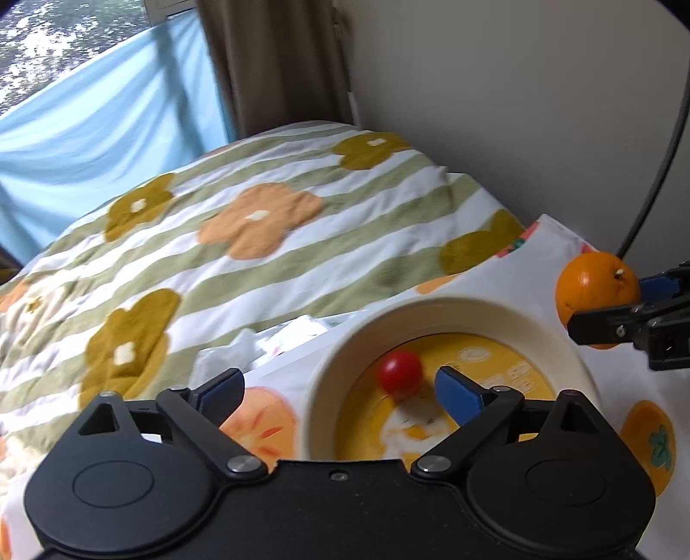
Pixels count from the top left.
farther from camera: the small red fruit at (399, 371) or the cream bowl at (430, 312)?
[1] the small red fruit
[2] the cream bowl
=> [2] the cream bowl
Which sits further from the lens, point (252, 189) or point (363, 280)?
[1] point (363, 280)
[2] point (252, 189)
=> [2] point (252, 189)
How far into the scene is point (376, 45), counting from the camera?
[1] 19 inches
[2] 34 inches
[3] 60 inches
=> [2] 34 inches
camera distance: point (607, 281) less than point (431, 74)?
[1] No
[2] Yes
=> [2] Yes
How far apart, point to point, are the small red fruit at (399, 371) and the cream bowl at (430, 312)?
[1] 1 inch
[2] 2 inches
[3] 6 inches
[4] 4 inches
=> [2] 2 inches
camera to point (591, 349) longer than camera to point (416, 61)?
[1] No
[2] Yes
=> [1] No
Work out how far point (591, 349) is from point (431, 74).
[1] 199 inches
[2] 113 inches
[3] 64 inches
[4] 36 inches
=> [4] 36 inches
